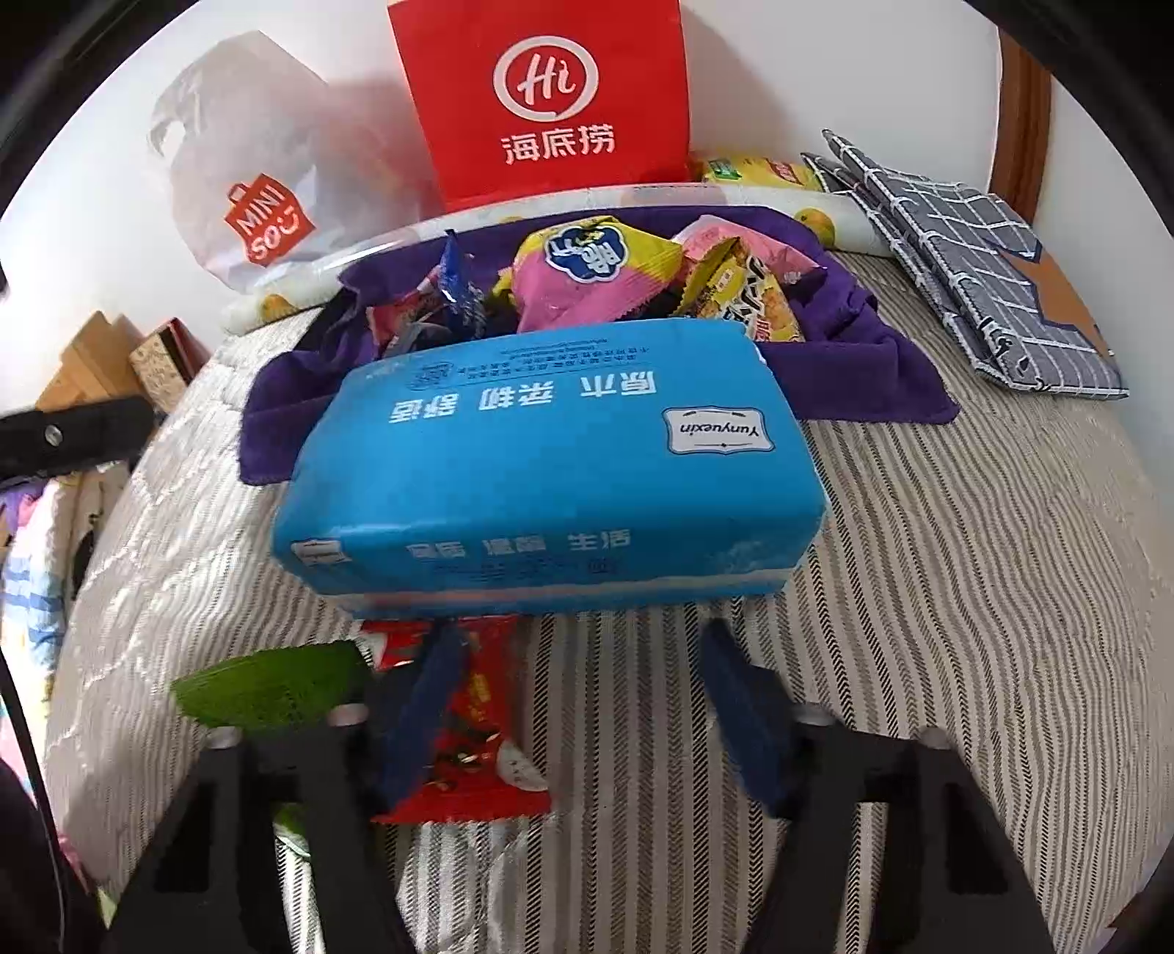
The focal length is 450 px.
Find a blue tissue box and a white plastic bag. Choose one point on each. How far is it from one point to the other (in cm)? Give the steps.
Blue tissue box: pixel (629, 461), depth ≈ 10.7 cm
White plastic bag: pixel (279, 180), depth ≈ 25.1 cm
Difference in the image plane ≈ 39.7 cm
Depth difference = 25.1 - 10.7 = 14.4 cm
Total distance = √(difference in the image plane² + depth difference²) = √(39.7² + 14.4²) = 42.2 cm
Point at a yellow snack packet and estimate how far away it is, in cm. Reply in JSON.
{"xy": [731, 286], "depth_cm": 16.8}
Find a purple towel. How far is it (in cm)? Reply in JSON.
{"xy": [853, 369], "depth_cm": 16.3}
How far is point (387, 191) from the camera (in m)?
0.32
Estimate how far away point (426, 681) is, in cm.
8.8
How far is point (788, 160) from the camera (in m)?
0.35
